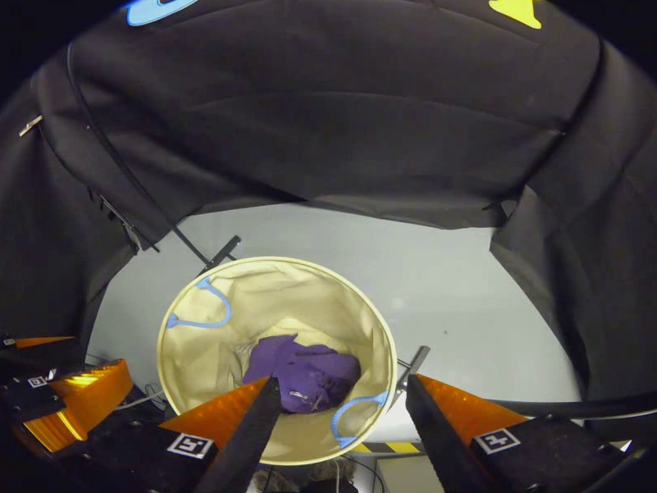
please estimate depth for pixel (298, 220)
About 106.6 cm.
What's the distance from my viewpoint to pixel (523, 106)?
It's 49.1 cm away.
is pixel (268, 239) closer than 210 cm to the camera
Yes
Depth reading at pixel (412, 257)?
Close to 99.5 cm.
camera to pixel (142, 222) distance pls
The camera is 92.6 cm from pixel (142, 222).
does pixel (133, 294) sit further than 40 cm away from the lens
Yes
What's the distance from my viewpoint to pixel (455, 375)?
Its depth is about 74.8 cm.
Give an estimate of the distance between pixel (133, 294) and pixel (298, 220).
Around 84.7 cm, point to point.
